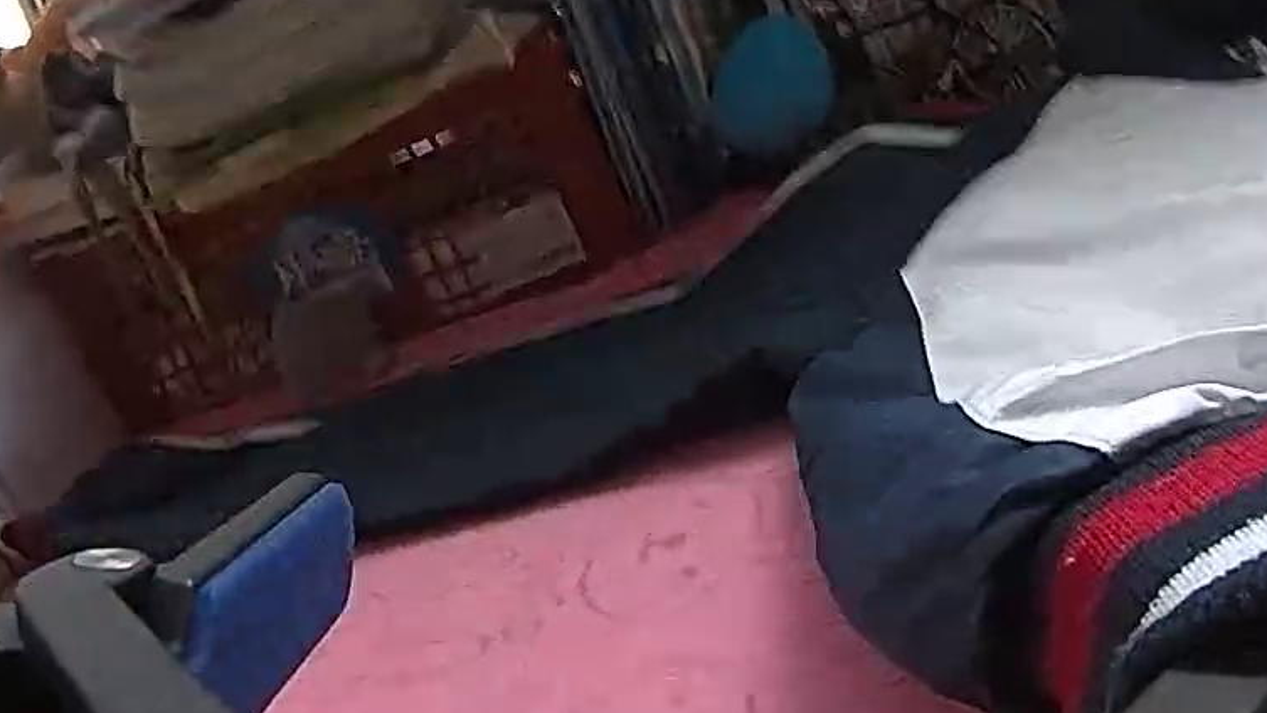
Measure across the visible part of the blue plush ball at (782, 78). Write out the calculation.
Real size ~ 7.5 cm
Edge pixels: (723, 139), (820, 41)
Size in pixels = sqrt((820 - 723)**2 + (139 - 41)**2) = 138 px
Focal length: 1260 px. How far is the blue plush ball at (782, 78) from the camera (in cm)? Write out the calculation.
Depth = focal length * real size / size in pixels = 1260 * 7.5 / 138 = 68.5 cm
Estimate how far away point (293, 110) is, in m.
0.65
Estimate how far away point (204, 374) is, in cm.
74.3
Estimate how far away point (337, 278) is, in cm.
72.7
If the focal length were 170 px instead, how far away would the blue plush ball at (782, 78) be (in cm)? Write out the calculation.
Depth = focal length * real size / size in pixels = 170 * 7.5 / 138 = 9.2 cm
